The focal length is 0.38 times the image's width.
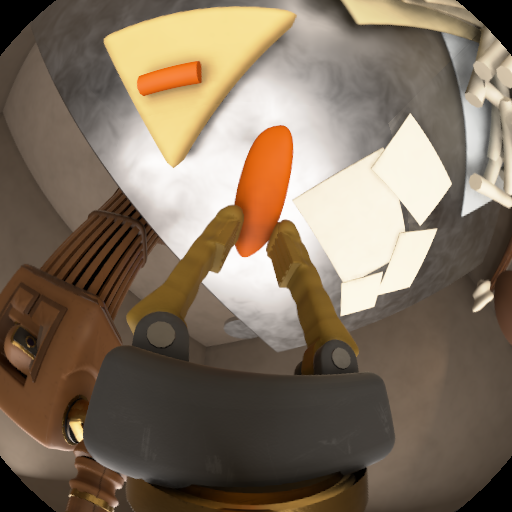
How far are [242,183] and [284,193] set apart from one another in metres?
0.03

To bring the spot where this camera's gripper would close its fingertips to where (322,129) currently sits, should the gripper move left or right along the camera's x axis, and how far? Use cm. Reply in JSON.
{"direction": "right", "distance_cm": 9.4}

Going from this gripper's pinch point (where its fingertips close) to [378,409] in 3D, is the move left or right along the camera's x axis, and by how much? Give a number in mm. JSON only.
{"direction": "right", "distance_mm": 36}

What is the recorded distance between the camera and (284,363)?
1755 millimetres

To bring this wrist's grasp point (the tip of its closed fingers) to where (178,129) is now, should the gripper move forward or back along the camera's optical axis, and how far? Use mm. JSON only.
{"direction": "forward", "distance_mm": 43}

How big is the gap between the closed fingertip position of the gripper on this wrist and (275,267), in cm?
3.1

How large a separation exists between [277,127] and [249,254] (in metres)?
0.09

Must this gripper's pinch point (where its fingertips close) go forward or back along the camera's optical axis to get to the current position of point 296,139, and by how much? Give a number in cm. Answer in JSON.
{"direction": "forward", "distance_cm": 10.2}

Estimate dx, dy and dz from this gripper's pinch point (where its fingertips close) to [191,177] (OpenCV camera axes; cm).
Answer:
(-9.8, -10.2, 13.5)

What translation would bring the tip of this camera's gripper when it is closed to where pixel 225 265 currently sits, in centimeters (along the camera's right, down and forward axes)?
(-6.0, 3.6, 25.1)

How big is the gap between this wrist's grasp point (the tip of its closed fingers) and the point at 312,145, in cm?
19.3

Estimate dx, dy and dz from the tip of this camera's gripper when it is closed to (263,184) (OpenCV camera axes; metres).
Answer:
(0.005, -0.024, -0.026)

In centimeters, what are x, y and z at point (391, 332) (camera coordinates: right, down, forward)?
(126.5, 71.4, 142.6)

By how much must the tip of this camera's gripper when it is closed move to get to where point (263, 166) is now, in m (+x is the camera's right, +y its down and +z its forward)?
(0.004, -0.034, -0.031)

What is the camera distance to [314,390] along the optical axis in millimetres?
40

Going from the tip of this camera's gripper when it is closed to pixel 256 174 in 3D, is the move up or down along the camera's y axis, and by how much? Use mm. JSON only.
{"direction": "up", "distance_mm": 30}

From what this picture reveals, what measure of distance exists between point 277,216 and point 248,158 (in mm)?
41

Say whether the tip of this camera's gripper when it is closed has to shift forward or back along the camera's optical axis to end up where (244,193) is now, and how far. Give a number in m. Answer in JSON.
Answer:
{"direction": "back", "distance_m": 0.018}

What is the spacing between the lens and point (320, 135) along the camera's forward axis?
23.0 centimetres

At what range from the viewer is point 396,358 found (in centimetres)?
123.7
